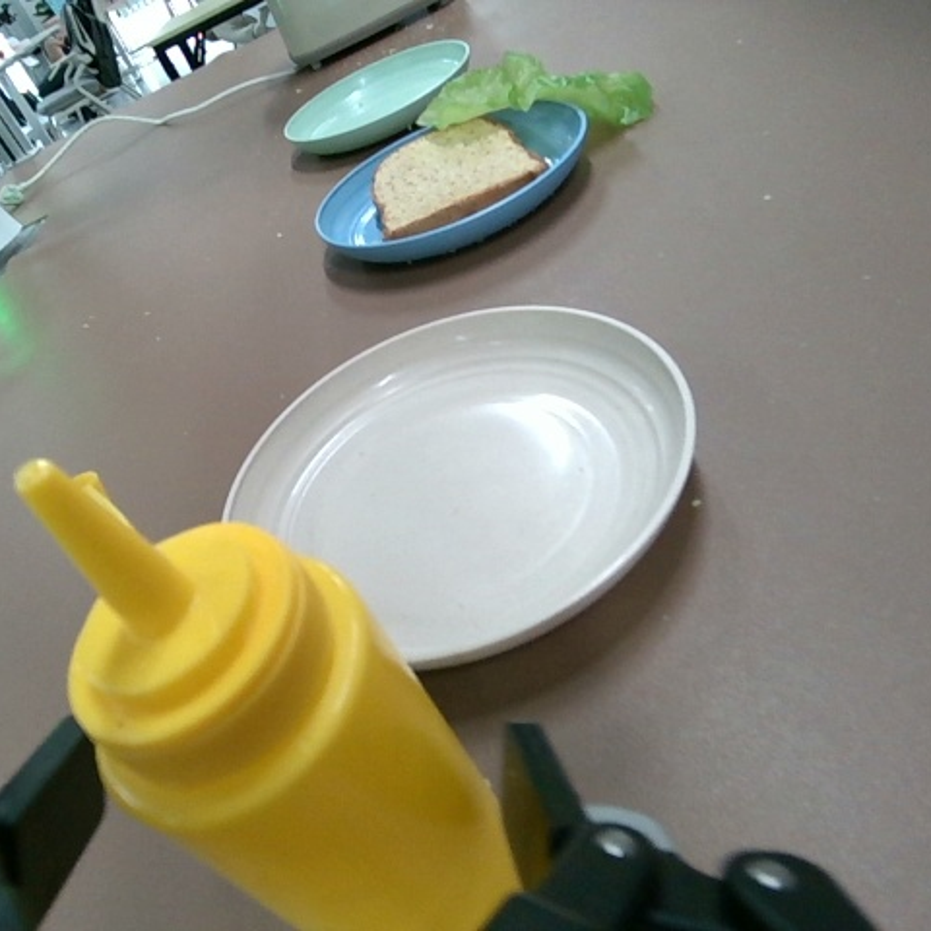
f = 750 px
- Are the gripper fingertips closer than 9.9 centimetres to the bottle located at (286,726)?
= yes
